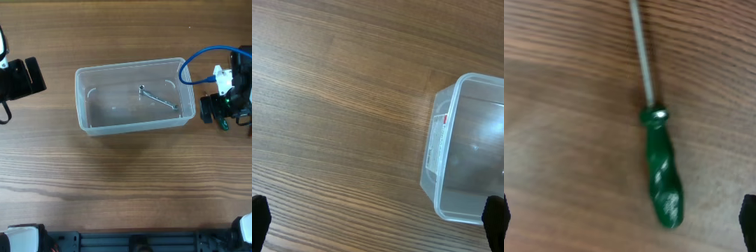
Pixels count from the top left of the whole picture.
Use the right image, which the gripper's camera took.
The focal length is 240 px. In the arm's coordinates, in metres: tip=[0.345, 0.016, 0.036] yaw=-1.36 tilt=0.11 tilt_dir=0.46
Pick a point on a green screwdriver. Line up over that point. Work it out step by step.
Green screwdriver: at (660, 173)
Spot straight below the gripper: (626, 150)
Gap right in the picture ≈ 0.018 m
Gap up in the picture ≈ -0.006 m
Picture right, in the arm's axes = (cos(yaw), sin(yaw)) = (cos(-1.36), sin(-1.36)) = (0.209, -0.978)
Picture up, in the arm's axes = (-sin(yaw), cos(yaw)) = (0.978, 0.209)
Move = gap right × picture right + gap up × picture up = 0.018 × (0.209, -0.978) + (-0.006) × (0.978, 0.209) = (-0.002, -0.019) m
New position = tip + move = (0.345, 0.016) + (-0.002, -0.019) = (0.343, -0.003) m
Distance to move = √((-0.002)² + (-0.019)²) = 0.019 m
Lined up before the move (within 0.02 m)? 0.019 < 0.02, so yes
